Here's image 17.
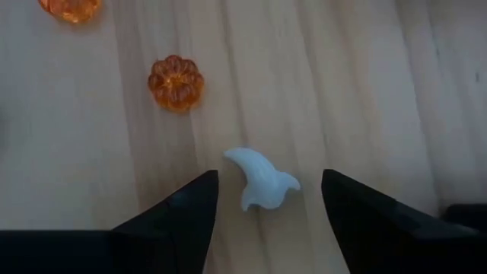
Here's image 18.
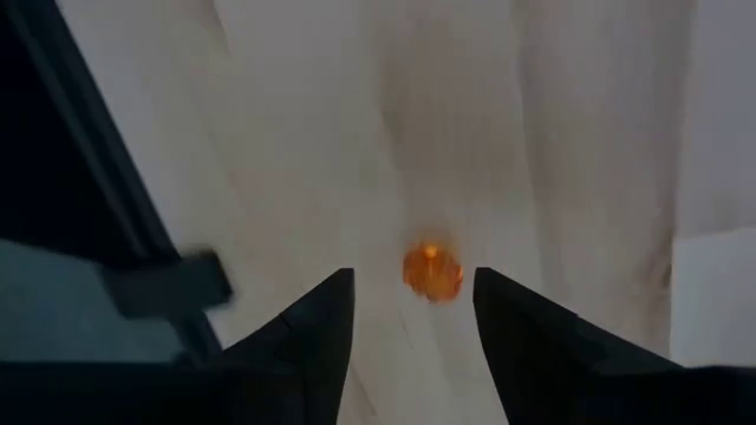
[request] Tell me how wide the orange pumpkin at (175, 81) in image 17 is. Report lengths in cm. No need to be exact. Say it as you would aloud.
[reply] two centimetres
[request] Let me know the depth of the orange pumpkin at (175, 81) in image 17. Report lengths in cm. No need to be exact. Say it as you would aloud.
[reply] ten centimetres
